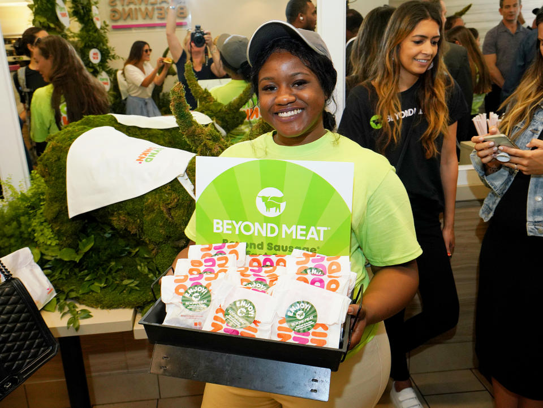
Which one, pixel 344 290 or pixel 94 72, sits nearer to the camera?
pixel 344 290

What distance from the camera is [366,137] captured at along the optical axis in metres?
1.80

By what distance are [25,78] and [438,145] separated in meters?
2.10

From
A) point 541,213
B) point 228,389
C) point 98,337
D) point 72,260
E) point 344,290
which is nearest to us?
point 344,290

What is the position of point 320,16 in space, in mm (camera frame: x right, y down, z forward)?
(240, -924, 2166)

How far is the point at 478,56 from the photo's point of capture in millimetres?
2506

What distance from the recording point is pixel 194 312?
875mm

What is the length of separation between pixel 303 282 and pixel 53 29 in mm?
2246

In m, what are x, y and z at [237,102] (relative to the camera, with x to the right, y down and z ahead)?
(-0.17, -0.50, 2.18)

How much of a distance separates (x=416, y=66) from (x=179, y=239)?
46.1 inches

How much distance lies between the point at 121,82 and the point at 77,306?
1273 millimetres

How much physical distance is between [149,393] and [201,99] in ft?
5.21

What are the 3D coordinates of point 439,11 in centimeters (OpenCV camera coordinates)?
(70, -80, 183)

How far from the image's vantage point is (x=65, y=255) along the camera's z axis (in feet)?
6.05

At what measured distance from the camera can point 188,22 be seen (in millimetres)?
2330

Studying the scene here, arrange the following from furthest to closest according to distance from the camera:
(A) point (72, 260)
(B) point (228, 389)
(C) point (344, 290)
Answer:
(A) point (72, 260)
(B) point (228, 389)
(C) point (344, 290)

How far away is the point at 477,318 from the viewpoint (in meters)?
1.95

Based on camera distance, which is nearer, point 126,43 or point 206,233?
point 206,233

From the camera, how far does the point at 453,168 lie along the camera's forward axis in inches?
75.1

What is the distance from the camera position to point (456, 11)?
242cm

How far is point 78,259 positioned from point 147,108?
1023mm

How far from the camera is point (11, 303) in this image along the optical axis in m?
1.27

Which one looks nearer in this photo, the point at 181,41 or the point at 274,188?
the point at 274,188
